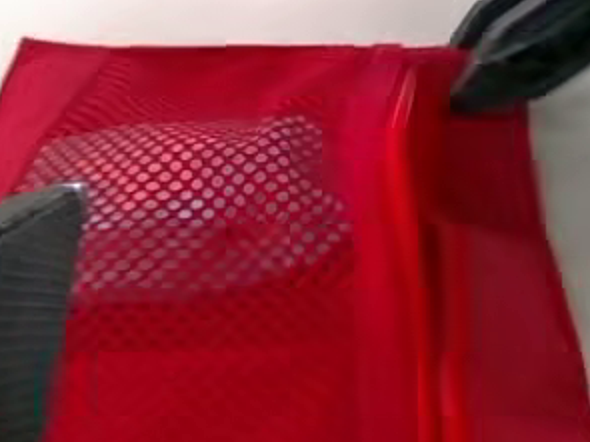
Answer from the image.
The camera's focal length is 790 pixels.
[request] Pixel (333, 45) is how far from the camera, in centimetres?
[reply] Roughly 28.3 centimetres.
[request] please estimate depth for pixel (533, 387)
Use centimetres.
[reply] Roughly 18.1 centimetres.
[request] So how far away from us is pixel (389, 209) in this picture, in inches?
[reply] Roughly 8.3 inches.
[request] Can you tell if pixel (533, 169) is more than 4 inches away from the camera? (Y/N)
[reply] Y.
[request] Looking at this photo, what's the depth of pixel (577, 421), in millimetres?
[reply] Roughly 177 millimetres.
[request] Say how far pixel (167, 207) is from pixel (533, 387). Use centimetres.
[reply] Roughly 9.9 centimetres.
